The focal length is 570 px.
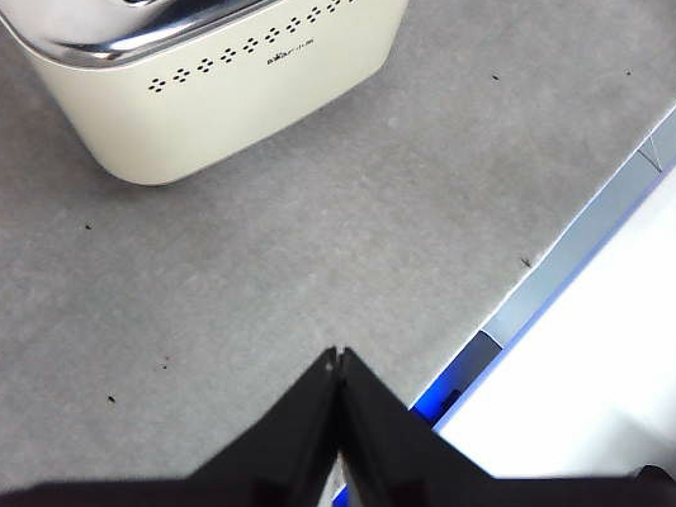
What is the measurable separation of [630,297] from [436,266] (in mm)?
160

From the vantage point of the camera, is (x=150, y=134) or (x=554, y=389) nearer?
(x=150, y=134)

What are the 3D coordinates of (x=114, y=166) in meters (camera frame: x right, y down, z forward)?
(-0.147, -0.058, 0.382)

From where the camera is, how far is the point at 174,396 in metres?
0.395

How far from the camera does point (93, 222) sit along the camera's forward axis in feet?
1.369

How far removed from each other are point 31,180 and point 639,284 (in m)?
0.474

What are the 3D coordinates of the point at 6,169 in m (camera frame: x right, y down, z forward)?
(-0.239, -0.061, 0.419)

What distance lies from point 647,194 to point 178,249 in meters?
0.385

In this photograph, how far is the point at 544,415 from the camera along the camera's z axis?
432mm

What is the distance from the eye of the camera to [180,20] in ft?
0.873

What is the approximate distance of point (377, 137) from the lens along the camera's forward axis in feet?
1.530

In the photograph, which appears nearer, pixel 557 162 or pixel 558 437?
pixel 558 437

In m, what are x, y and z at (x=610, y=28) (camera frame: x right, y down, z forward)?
(0.248, -0.205, 0.526)

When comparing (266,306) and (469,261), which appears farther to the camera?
(469,261)

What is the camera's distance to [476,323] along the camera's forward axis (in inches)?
17.25

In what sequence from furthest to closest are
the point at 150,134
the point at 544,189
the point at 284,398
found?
the point at 544,189
the point at 150,134
the point at 284,398

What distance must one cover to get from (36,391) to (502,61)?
0.445 metres

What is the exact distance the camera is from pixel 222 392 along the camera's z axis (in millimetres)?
400

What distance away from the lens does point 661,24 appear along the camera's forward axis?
53.5 centimetres

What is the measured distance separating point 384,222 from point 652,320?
22.8 centimetres

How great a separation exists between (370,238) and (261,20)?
0.647ft

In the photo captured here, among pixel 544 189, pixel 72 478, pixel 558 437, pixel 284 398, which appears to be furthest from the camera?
pixel 544 189

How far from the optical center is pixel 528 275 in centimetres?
45.4
